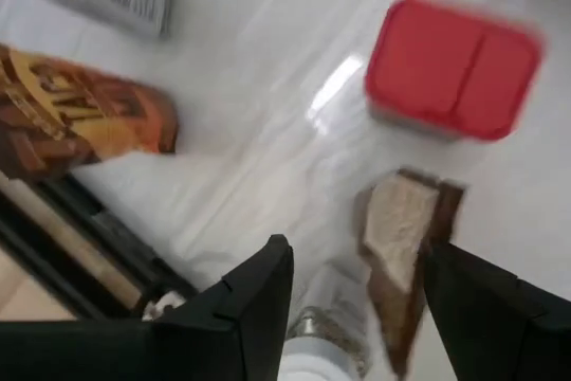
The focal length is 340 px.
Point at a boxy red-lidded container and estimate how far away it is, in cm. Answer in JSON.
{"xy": [454, 65], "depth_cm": 13.1}
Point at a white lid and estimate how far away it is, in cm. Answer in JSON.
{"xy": [315, 361], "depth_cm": 12.1}
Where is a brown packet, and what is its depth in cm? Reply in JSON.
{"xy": [108, 123], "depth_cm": 17.5}
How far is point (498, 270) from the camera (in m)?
0.079
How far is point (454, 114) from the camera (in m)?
0.135
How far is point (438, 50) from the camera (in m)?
0.131
